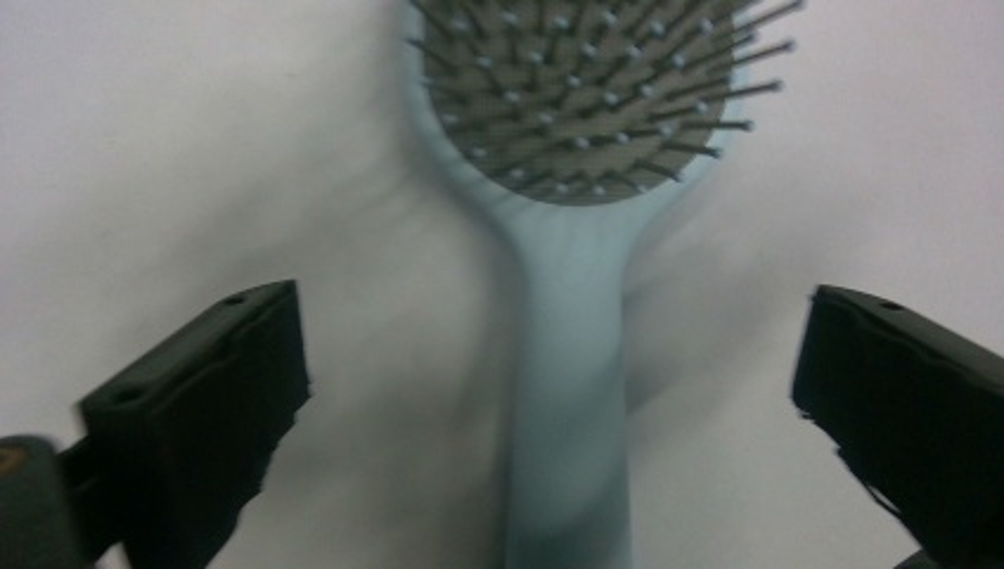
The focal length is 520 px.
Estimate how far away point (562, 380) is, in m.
0.105
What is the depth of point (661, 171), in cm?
10.1
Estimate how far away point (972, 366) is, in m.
0.061
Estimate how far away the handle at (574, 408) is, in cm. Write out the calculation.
Real size ≈ 2.3 cm
Endpoints: (515, 408), (623, 408)
Size in pixels = 623 − 515 = 108 px
Depth = focal length × real size ÷ size in pixels = 520 × 2.3 ÷ 108 = 11.1 cm
